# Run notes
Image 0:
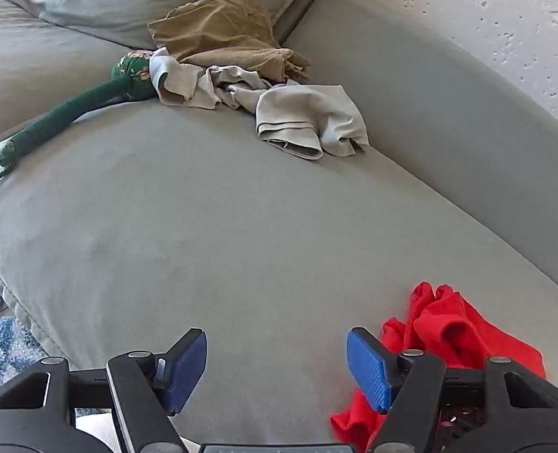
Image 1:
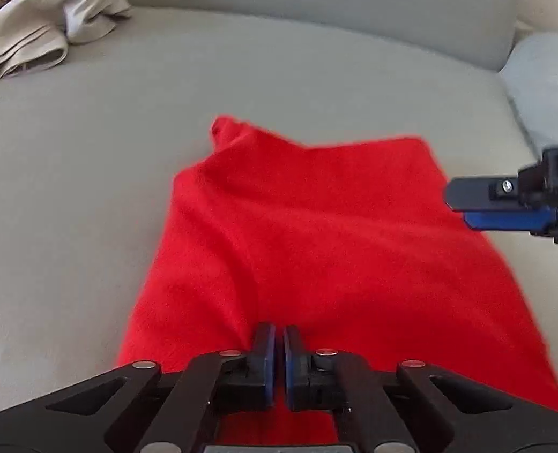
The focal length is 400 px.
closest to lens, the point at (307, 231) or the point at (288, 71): The point at (307, 231)
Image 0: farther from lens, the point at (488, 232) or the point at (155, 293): The point at (488, 232)
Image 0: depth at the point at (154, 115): 0.480 meters
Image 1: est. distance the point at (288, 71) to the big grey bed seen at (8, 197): 0.300 meters
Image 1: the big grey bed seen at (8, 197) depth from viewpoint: 0.230 meters
